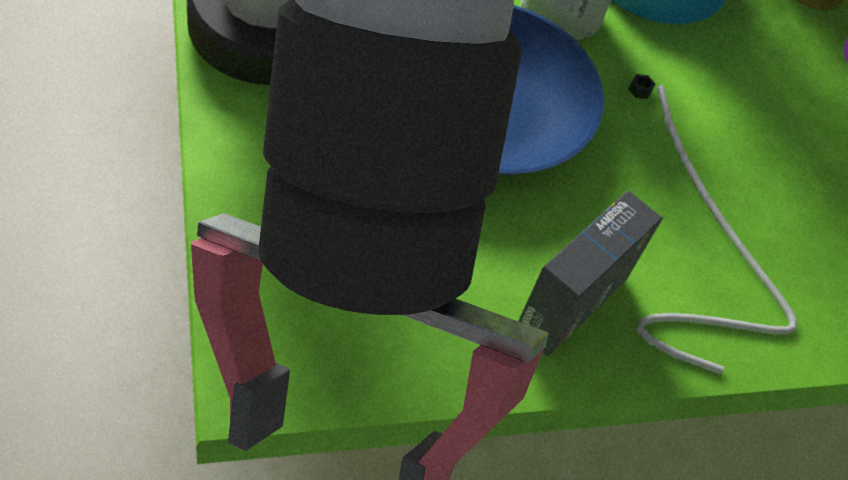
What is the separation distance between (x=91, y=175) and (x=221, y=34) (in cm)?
78.6

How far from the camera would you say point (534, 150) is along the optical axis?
0.737m

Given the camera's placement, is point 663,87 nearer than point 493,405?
No

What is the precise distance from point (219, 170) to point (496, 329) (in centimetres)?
39.9

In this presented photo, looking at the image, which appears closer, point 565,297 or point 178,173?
point 565,297

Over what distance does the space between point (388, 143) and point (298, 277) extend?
0.053 meters

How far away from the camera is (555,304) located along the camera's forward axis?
2.030ft

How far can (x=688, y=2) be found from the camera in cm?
81.7

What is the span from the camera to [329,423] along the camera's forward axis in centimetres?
61.1

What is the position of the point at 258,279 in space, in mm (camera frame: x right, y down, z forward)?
(-60, 14, 394)

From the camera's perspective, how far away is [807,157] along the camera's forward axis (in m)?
0.783

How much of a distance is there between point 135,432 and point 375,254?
3.303ft

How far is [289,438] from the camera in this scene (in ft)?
1.985

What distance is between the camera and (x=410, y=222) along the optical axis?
1.045ft

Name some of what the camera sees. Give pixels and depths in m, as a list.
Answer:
- box [589,269]: 0.610 m

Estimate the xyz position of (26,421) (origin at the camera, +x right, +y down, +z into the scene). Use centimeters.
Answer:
(-45.4, 20.7, 123.6)

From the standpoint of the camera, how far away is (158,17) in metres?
1.610

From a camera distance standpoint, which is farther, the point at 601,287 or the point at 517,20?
the point at 517,20
